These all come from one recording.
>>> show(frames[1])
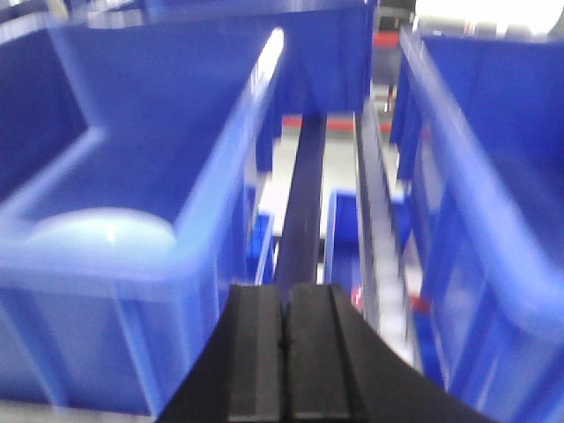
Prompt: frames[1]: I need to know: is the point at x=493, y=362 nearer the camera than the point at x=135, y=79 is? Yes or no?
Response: Yes

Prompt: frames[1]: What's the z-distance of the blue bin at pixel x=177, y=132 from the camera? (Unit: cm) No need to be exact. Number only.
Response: 66

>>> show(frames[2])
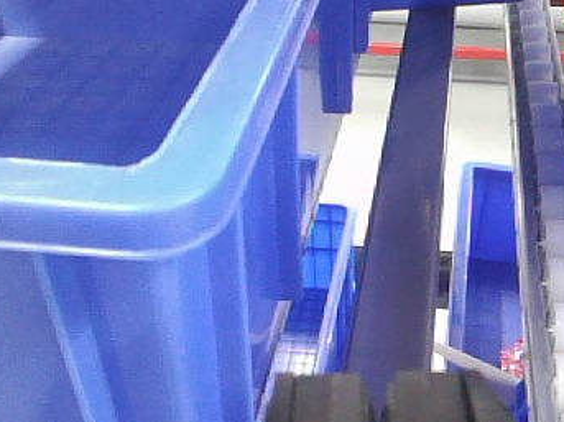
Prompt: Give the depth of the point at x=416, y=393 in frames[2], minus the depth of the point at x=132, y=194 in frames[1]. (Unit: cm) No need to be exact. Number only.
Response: -44

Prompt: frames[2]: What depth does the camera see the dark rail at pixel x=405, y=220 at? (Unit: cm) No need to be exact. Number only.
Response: 42

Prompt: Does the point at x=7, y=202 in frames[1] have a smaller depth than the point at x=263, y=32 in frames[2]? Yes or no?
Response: No

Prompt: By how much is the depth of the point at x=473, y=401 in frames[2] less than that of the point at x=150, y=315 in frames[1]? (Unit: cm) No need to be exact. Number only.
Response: 13

